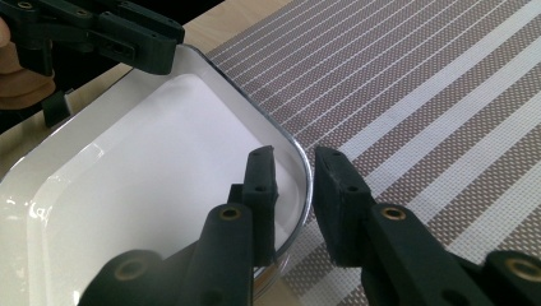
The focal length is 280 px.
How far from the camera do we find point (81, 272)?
5.14 inches

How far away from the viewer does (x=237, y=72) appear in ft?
0.707

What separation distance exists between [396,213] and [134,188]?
14.7 centimetres

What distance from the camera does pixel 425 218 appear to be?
0.123 meters

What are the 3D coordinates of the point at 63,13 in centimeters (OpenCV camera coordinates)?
(-11.9, -8.0, 15.8)

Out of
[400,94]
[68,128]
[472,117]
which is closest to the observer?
[472,117]

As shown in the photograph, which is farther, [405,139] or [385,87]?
[385,87]

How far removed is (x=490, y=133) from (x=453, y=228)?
2.26 inches

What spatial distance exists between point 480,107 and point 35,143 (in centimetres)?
31.8

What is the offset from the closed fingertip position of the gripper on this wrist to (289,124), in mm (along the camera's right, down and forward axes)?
(3, -24, 61)

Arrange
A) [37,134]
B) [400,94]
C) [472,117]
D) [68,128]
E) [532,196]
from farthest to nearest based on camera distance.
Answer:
[37,134]
[68,128]
[400,94]
[472,117]
[532,196]

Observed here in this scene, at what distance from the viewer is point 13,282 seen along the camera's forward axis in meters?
0.143

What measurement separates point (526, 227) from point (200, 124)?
0.166m

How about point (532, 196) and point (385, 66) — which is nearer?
point (532, 196)

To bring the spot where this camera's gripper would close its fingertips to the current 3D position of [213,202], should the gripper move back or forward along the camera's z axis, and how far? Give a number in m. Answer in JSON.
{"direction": "forward", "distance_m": 0.019}

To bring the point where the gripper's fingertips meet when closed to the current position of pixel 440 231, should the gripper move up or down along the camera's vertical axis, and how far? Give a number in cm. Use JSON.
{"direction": "down", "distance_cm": 2.8}

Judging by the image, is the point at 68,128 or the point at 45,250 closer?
the point at 45,250

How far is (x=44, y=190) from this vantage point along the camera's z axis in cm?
18.1

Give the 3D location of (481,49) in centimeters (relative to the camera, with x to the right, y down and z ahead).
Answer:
(13.2, -6.4, 17.1)

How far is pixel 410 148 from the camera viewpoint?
144 millimetres

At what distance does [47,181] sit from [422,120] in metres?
0.239

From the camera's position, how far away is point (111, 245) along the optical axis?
0.138 m

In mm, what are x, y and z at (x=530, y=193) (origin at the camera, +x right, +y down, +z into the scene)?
(113, 18, 119)

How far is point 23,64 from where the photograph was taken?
17.1 centimetres

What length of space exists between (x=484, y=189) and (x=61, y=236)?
223 mm

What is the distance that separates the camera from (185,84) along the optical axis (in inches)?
7.52

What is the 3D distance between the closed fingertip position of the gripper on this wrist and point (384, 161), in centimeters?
6.0
